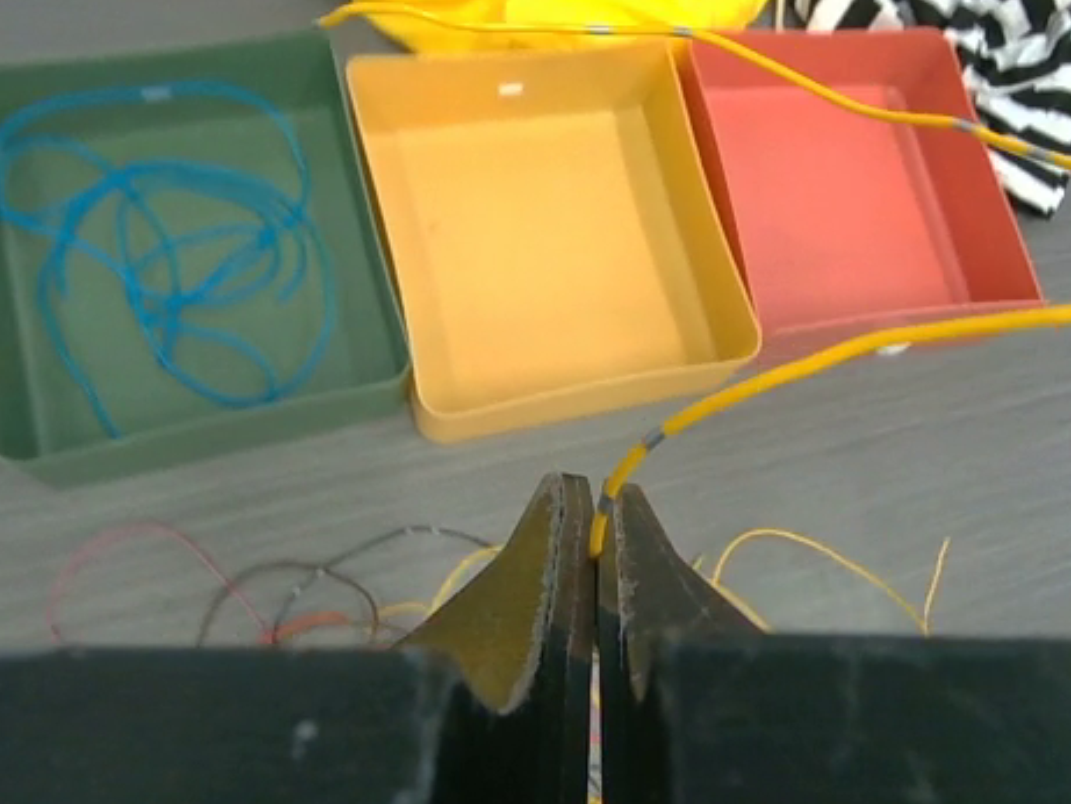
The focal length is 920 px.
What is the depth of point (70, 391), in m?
0.448
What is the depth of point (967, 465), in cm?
55.6
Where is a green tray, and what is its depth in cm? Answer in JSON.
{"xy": [42, 424], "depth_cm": 43.9}
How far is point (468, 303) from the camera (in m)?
0.512
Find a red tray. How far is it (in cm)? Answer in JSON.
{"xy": [865, 221], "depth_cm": 59.3}
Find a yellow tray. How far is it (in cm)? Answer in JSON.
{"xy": [565, 268], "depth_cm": 53.3}
